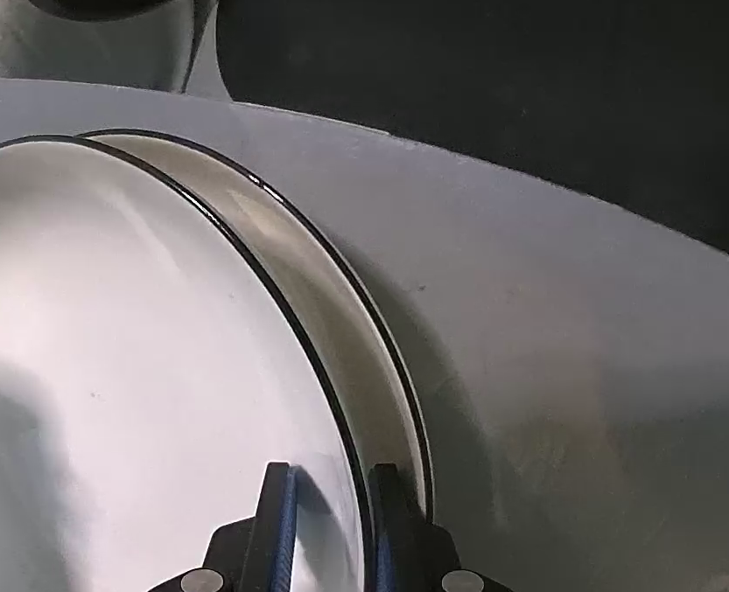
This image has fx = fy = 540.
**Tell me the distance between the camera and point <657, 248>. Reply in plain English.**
Looking through the camera, point <657, 248> is about 114 mm away.

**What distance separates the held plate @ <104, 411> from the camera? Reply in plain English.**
From the lens, the held plate @ <104, 411> is about 148 mm away.

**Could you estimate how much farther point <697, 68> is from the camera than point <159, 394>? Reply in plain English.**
The depth of point <697, 68> minus the depth of point <159, 394> comes out to 144 mm.

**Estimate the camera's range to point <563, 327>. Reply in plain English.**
Measured from the camera, point <563, 327> is 123 mm away.

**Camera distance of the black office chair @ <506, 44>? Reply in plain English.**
The black office chair @ <506, 44> lies at roughly 324 mm from the camera.

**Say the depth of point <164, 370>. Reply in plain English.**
Seen from the camera, point <164, 370> lies at a depth of 137 mm.

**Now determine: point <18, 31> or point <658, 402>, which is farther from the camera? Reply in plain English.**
Between point <18, 31> and point <658, 402>, the more distant from the lens is point <18, 31>.

